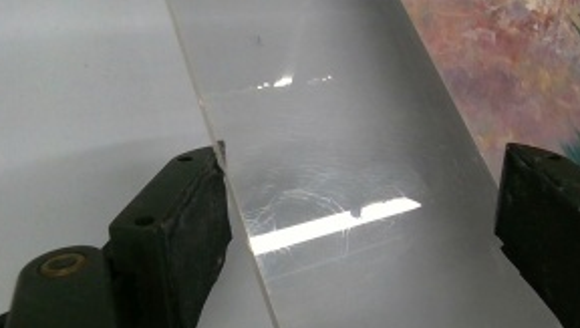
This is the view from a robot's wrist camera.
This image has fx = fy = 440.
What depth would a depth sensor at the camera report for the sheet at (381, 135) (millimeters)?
148 millimetres or so.

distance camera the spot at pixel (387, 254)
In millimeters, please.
Depth: 131 millimetres.

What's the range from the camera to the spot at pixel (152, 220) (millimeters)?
Close to 70 millimetres.

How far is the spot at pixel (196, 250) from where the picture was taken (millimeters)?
About 80 millimetres.

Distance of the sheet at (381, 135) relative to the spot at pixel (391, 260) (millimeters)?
Roughly 43 millimetres.

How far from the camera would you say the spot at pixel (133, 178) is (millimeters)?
121 millimetres or so.

